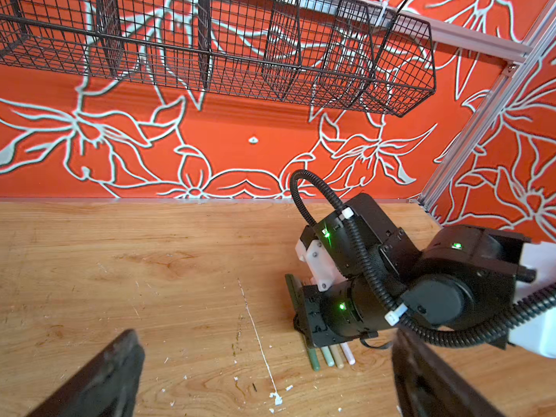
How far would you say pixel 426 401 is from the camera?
8.4 centimetres

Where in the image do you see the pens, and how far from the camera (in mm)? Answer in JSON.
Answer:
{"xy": [328, 356], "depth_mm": 396}

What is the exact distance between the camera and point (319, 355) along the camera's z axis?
1.319 feet

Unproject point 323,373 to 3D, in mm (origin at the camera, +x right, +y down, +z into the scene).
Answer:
(62, 215, 386)

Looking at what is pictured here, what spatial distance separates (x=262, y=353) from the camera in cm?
38.2

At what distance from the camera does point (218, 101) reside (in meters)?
0.483

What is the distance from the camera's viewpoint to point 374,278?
24.5 cm

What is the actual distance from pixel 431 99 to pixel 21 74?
798 mm

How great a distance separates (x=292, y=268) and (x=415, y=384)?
16.61 inches

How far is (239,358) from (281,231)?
0.839 ft

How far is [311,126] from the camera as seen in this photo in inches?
22.73

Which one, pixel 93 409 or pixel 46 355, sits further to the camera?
pixel 46 355

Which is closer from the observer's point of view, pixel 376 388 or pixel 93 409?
pixel 93 409

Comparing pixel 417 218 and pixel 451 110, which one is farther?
pixel 417 218

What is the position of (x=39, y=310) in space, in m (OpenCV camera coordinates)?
(-0.324, 0.129, 0.343)

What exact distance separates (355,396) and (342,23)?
55.0cm

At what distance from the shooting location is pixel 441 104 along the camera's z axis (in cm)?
64.5

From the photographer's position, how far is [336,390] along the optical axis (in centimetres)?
37.4
